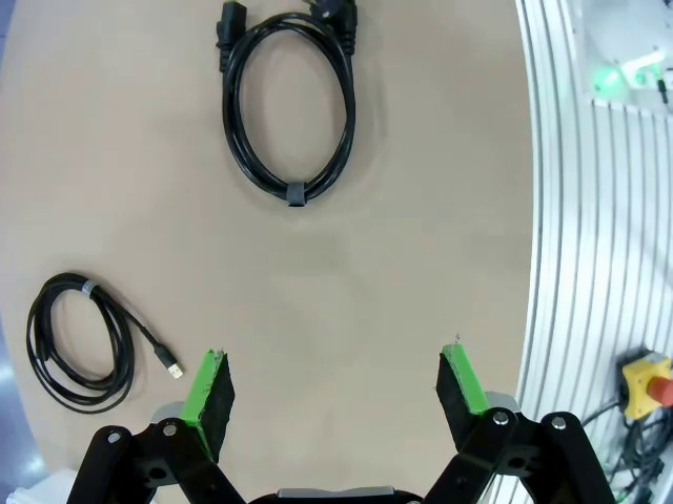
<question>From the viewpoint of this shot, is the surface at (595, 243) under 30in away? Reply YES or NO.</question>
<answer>YES</answer>
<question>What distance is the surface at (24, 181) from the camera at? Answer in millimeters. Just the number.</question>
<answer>319</answer>
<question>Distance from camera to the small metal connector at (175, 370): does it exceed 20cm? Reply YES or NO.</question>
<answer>YES</answer>
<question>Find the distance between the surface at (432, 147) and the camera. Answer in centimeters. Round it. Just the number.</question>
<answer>29</answer>
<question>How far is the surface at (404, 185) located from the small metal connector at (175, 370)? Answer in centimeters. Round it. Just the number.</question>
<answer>26</answer>
